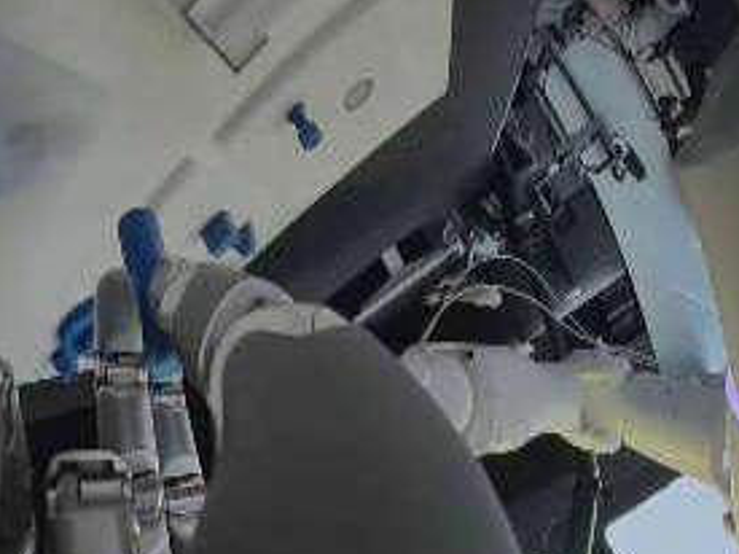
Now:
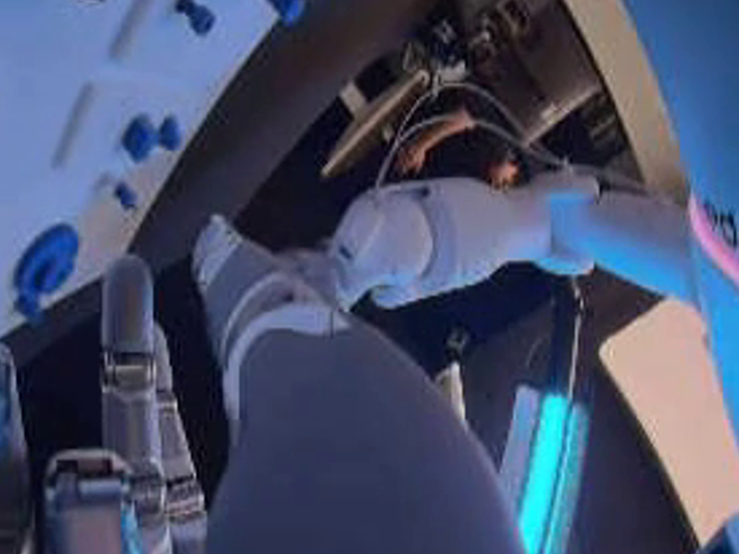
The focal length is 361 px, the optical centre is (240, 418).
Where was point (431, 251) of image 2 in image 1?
[471, 413]
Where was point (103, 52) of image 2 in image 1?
[211, 133]
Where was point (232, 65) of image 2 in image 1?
[312, 193]
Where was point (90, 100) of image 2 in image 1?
[186, 176]
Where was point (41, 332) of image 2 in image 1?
[72, 391]
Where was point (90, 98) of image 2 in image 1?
[186, 173]
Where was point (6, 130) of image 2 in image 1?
[102, 167]
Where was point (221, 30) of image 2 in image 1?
[318, 153]
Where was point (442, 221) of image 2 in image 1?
[483, 385]
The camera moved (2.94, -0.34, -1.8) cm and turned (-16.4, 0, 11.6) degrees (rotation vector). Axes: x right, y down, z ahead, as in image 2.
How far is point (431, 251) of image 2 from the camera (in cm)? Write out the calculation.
Same point in image 1: (471, 413)
Lens distortion: too large to triangulate
Depth by eye ≈ 34.8 cm
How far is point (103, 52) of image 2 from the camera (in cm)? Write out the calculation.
Same point in image 1: (211, 133)
Lens distortion: too large to triangulate
Depth by eye ≈ 14.5 cm
